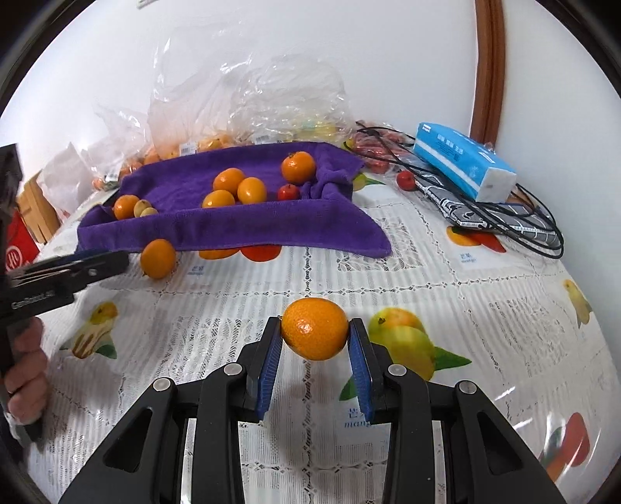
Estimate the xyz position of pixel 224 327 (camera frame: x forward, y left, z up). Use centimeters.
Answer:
(15.1, 6.2, -4.3)

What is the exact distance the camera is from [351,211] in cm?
19.4

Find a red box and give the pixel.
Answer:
[16,240]

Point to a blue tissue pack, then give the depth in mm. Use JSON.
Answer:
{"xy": [464, 165], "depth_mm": 250}

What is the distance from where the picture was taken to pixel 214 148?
15.13 inches

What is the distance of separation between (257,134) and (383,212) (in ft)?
0.848

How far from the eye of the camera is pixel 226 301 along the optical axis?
0.168m

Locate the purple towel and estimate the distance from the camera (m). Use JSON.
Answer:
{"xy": [217, 229], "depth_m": 0.199}

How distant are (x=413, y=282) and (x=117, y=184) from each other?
22.15 inches

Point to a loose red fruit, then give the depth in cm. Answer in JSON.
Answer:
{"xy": [406, 178], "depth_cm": 28.8}

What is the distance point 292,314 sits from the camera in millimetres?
107

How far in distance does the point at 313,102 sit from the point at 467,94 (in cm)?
42.4

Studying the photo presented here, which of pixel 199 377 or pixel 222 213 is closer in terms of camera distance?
pixel 199 377

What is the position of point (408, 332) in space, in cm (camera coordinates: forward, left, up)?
(14.6, -6.2, -4.5)

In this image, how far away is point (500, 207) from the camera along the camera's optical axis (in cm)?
25.1

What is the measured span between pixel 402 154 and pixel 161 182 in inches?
15.79

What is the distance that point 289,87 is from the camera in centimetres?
26.4

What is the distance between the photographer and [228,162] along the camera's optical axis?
1.130ft

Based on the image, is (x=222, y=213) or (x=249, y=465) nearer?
(x=249, y=465)

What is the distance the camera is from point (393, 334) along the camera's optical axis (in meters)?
0.146

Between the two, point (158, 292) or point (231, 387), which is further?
point (158, 292)

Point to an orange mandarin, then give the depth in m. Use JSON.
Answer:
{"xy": [314, 328], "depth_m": 0.100}
